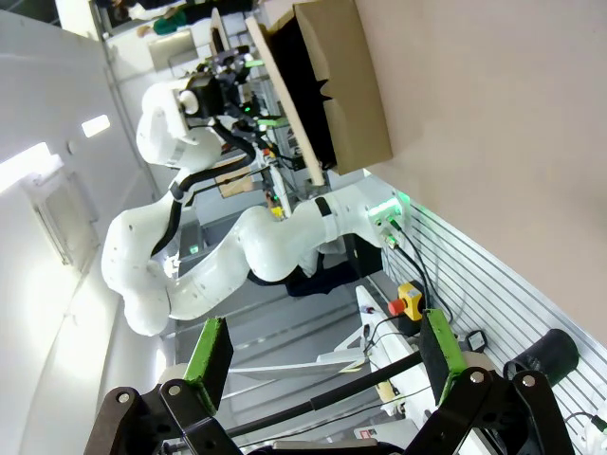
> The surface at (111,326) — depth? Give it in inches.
~107.9 inches
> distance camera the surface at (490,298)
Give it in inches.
~22.9 inches
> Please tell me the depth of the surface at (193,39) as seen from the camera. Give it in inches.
~185.5 inches
